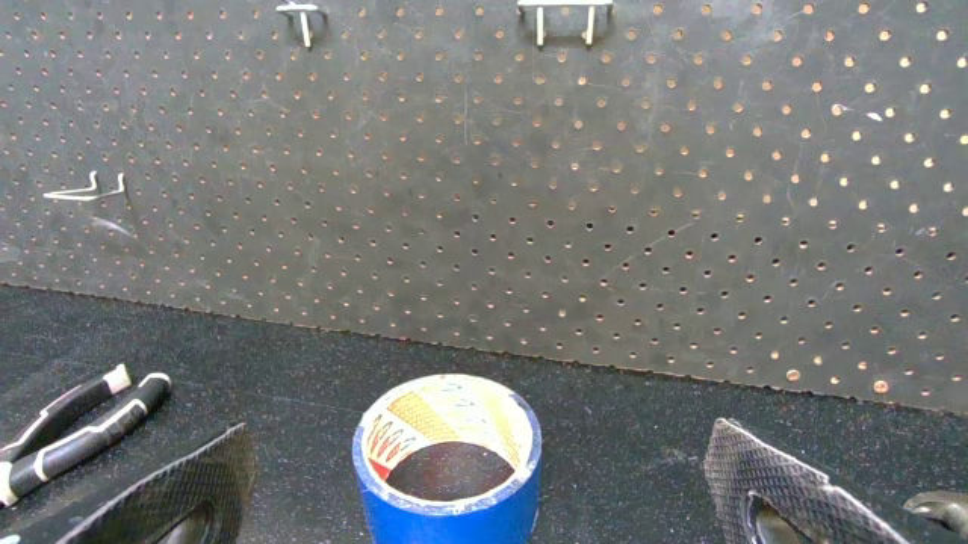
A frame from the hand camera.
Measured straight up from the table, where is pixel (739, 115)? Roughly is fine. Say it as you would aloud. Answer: Eighteen centimetres.
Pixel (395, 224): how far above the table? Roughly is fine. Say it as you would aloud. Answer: Nine centimetres.
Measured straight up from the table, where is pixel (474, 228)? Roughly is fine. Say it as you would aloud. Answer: Ten centimetres.
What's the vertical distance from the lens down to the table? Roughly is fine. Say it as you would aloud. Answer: Twenty-four centimetres.
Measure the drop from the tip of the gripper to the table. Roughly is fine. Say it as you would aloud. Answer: Sixteen centimetres.
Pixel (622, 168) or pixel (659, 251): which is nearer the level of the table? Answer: Pixel (659, 251).
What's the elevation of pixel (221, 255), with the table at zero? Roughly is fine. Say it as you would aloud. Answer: Six centimetres.
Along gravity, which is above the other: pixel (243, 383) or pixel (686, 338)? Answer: Pixel (686, 338).
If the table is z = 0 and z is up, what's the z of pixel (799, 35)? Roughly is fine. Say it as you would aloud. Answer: Twenty-two centimetres.
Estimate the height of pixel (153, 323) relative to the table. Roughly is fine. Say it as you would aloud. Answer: Zero centimetres.
